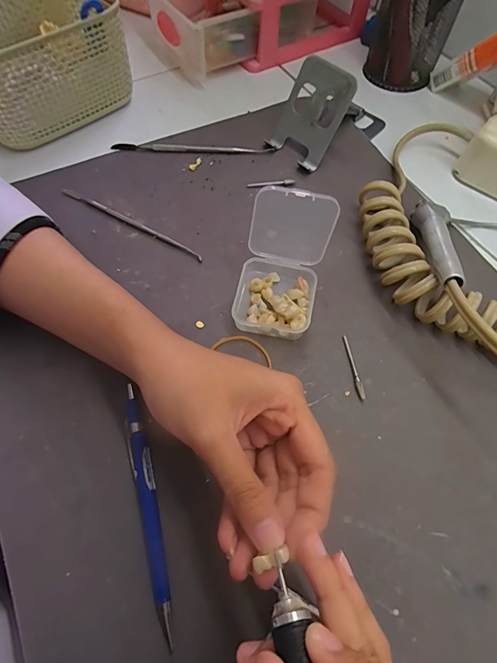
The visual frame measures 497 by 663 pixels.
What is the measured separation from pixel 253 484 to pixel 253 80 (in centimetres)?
44.8

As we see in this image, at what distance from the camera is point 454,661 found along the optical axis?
0.175 meters

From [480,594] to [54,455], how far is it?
257 millimetres

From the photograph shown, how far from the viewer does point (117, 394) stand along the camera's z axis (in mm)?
231

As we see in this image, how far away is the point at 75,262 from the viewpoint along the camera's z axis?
0.713 ft

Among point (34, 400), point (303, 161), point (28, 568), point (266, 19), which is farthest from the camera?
point (266, 19)

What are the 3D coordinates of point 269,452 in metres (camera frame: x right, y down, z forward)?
(0.012, 0.067, 0.195)

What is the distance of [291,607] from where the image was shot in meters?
0.131

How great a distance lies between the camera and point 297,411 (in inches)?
6.96

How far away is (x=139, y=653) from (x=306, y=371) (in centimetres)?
17.9

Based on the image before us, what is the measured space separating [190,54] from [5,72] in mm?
187

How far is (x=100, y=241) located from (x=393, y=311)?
0.803 feet

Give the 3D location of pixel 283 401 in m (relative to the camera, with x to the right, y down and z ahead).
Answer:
(0.018, 0.036, 0.177)

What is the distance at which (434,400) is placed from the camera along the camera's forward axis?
23.9 cm

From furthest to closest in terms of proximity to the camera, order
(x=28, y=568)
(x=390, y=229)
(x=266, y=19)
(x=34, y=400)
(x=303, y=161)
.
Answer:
1. (x=266, y=19)
2. (x=303, y=161)
3. (x=390, y=229)
4. (x=34, y=400)
5. (x=28, y=568)

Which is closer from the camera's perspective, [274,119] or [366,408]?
[366,408]

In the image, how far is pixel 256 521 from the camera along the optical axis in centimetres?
15.9

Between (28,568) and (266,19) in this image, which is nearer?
(28,568)

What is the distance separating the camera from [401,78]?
0.397m

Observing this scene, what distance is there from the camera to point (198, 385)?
17.7cm

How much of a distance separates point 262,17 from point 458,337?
379 mm

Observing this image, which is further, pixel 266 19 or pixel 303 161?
pixel 266 19

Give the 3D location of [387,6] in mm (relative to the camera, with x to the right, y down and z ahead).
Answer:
(146, -341, 367)
